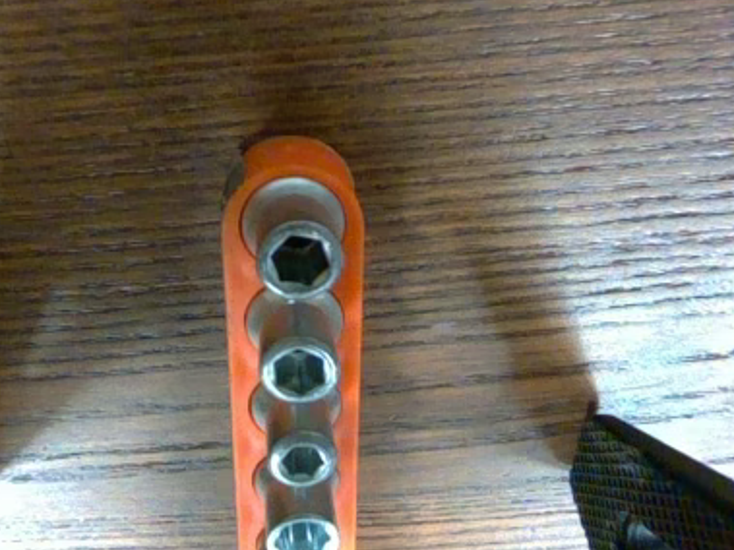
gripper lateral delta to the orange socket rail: 0.2cm right
